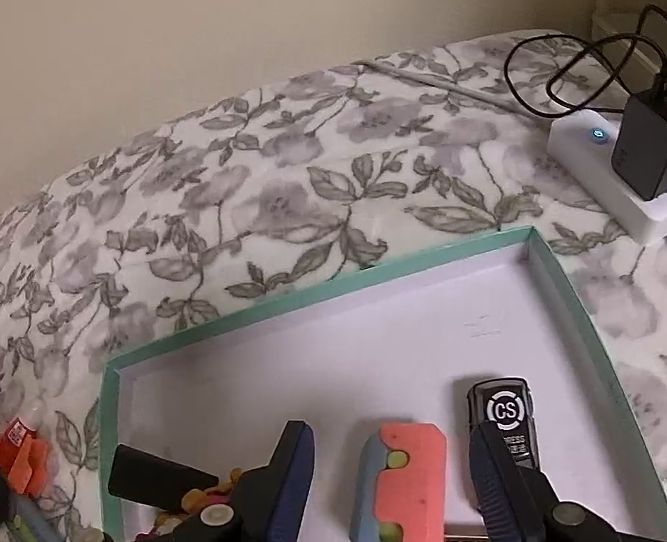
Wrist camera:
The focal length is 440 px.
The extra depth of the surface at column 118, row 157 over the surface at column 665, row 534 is 34.3 centimeters.
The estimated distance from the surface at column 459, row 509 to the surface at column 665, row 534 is 10.5 centimeters.
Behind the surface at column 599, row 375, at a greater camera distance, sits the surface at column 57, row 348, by 13.9 centimeters.
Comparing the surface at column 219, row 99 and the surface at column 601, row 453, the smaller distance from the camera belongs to the surface at column 601, row 453.
